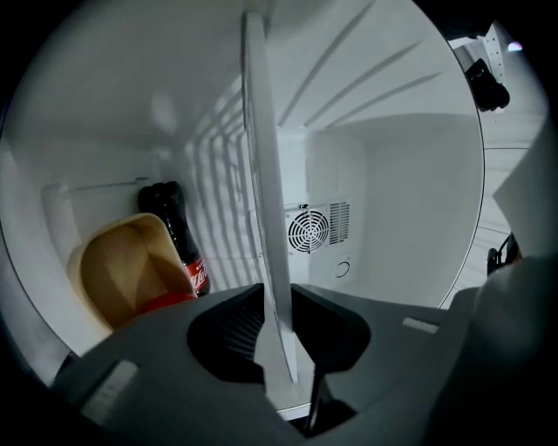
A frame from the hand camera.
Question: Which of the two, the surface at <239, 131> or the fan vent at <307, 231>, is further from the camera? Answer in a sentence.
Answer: That would be the fan vent at <307, 231>.

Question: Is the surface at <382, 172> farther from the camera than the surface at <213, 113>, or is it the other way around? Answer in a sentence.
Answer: My answer is the surface at <382, 172>.

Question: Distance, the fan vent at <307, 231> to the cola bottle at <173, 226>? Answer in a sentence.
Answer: It's about 21.0cm.

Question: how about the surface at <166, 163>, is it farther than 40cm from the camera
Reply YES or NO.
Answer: NO

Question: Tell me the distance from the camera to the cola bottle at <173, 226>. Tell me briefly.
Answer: Close to 14.5cm.

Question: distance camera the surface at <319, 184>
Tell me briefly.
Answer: Looks like 21.7cm.

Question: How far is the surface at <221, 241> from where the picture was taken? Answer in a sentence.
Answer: That's 20.9cm.

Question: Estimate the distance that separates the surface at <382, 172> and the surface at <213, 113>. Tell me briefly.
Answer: 30.0cm

